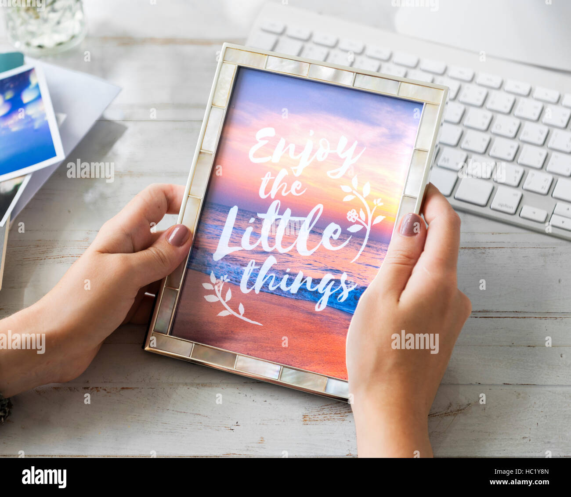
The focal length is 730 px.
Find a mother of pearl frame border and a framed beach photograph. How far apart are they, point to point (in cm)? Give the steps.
Mother of pearl frame border: at (201, 180), depth ≈ 46.0 cm
Framed beach photograph: at (293, 213), depth ≈ 45.7 cm
Difference in the image plane ≈ 6.2 cm
Depth difference = 46.0 − 45.7 = 0.3 cm
Straight-line distance = √(difference in the image plane² + depth difference²) = √(6.2² + 0.3²) = 6.2 cm
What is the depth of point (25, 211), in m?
0.519
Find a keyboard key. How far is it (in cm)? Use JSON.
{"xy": [474, 191], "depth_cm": 50.8}
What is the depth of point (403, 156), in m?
0.450
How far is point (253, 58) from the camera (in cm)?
46.4
